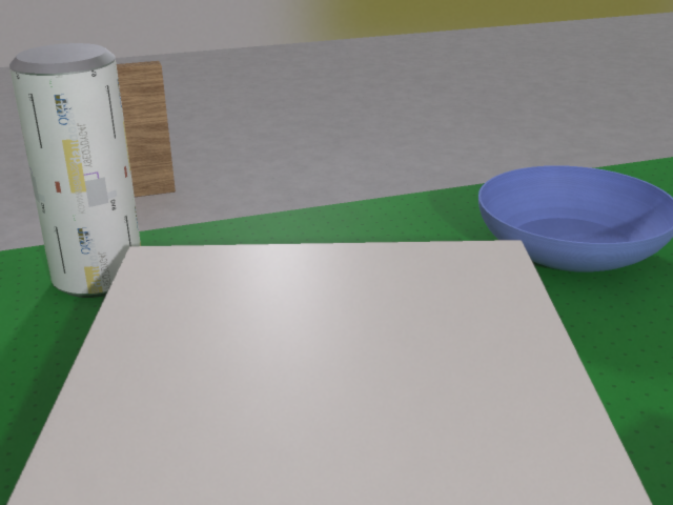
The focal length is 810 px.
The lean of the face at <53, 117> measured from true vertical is 0 deg.
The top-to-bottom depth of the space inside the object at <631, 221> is 2.8 cm.
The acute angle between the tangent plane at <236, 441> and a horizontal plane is 0 deg.
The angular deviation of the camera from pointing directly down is 63 deg.
